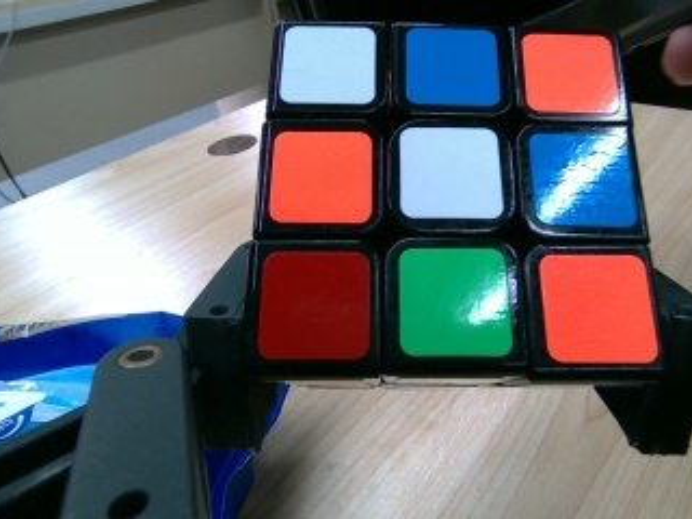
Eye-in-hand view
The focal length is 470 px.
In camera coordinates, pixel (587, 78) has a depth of 8.0 centimeters.
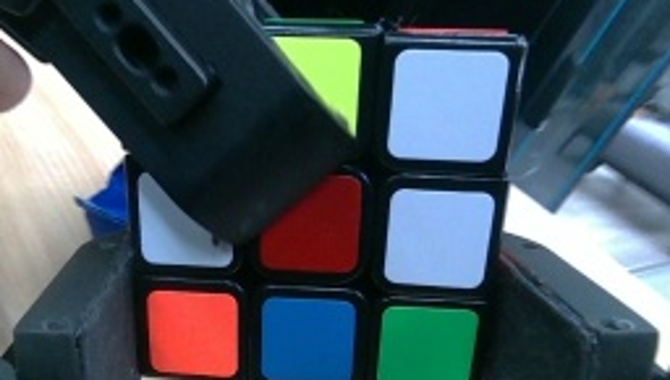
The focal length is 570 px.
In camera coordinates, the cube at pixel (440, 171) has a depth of 8.6 centimeters.
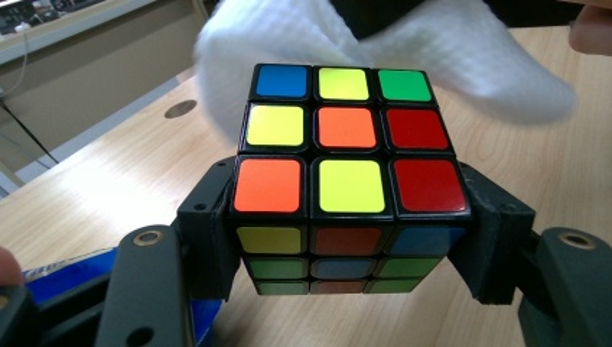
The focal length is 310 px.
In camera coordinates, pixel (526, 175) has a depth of 21.0 centimeters.
